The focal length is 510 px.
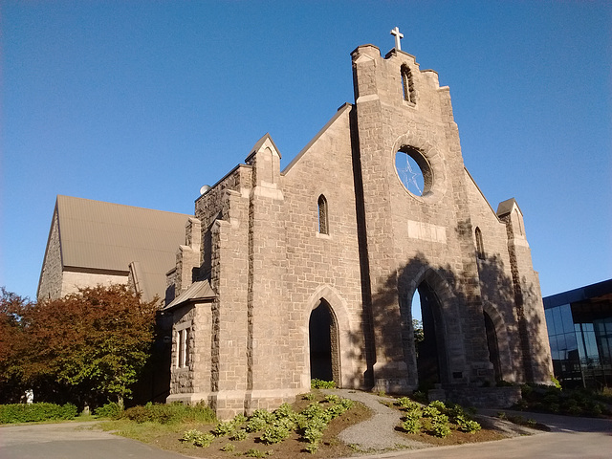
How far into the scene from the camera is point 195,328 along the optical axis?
16.7 metres

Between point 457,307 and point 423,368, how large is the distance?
592 cm

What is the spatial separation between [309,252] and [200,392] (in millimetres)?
6154

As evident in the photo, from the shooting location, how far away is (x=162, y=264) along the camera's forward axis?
1321 inches

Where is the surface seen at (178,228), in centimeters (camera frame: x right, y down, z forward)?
(-961, -11, 3841)

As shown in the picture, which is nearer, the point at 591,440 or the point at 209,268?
the point at 591,440

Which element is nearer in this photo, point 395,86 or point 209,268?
point 209,268

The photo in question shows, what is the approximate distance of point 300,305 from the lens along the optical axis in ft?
59.3

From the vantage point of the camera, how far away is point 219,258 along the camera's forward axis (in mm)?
16812

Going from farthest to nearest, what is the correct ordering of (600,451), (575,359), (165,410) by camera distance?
(575,359) > (165,410) > (600,451)

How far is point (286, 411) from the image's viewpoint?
14.6 m

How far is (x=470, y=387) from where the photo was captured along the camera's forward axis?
61.8 ft

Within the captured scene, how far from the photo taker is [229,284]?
55.0ft

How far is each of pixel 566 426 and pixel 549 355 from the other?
11224mm

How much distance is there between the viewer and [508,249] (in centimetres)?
2545

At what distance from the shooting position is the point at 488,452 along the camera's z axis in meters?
10.3

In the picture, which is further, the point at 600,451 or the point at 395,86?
the point at 395,86

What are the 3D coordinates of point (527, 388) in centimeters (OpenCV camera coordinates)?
(838, 603, 1931)

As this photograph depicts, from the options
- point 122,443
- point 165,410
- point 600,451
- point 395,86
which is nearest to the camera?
point 600,451

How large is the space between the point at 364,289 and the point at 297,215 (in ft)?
12.6

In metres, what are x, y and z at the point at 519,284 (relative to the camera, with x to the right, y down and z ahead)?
(10.35, 2.66, 24.72)

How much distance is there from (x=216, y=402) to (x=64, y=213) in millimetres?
24042

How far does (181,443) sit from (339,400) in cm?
470
